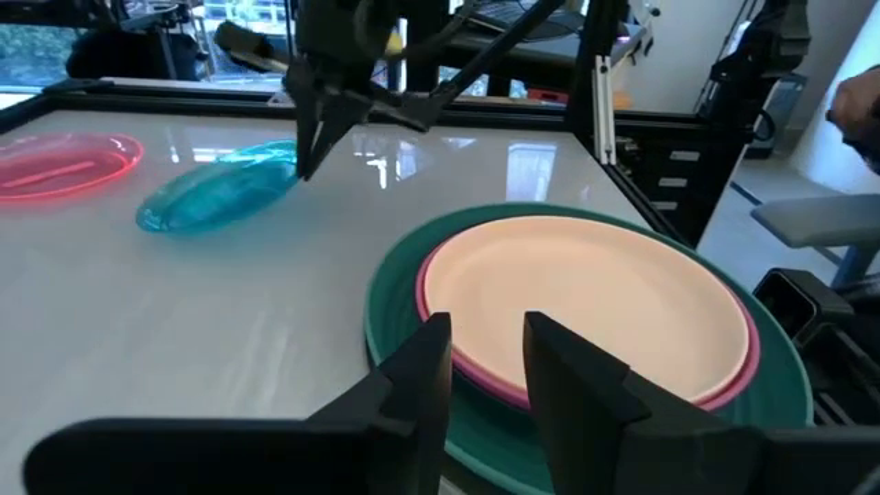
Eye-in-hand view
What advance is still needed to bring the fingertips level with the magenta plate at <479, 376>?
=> roughly 82mm
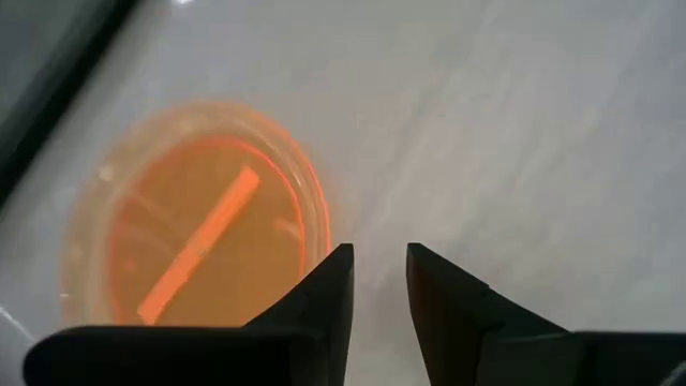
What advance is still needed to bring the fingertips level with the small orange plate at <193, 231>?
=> roughly 86mm
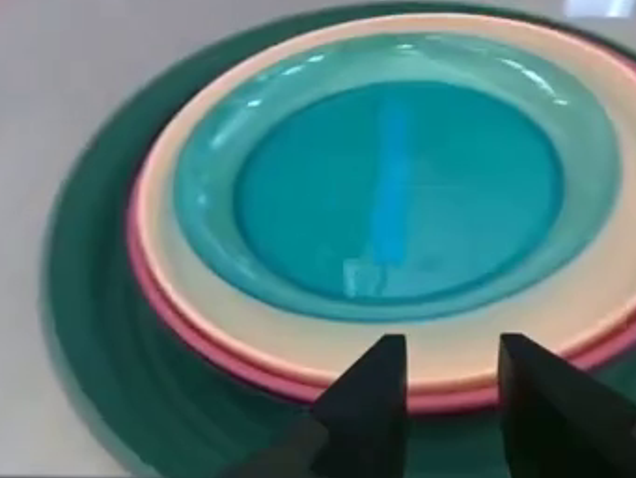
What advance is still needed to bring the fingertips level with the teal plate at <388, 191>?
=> roughly 116mm
